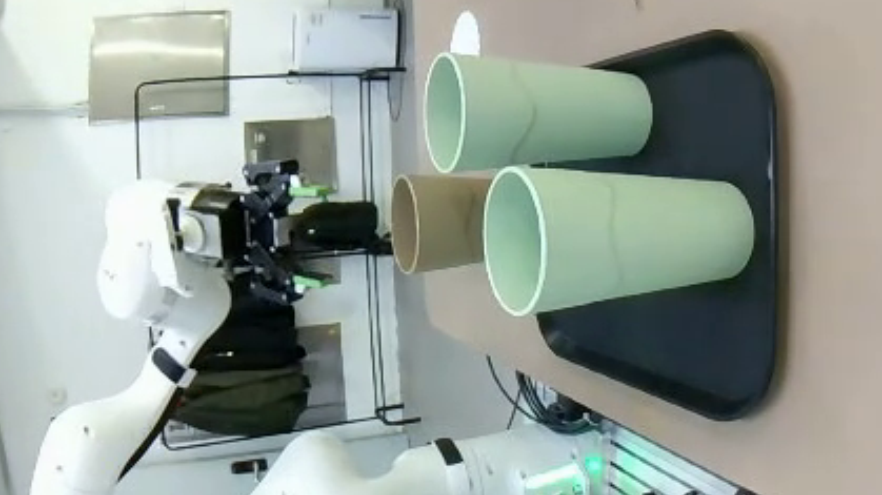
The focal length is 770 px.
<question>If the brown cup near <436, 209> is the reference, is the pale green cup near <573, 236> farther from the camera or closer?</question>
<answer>closer</answer>
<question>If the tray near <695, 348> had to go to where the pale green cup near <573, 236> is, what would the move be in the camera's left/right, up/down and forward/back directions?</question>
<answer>left 10.2cm, up 6.5cm, back 14.0cm</answer>
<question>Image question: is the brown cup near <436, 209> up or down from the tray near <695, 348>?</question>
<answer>up</answer>
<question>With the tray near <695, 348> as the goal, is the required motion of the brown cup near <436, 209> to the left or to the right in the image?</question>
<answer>right</answer>
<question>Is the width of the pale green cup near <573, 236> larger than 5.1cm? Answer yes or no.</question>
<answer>yes</answer>
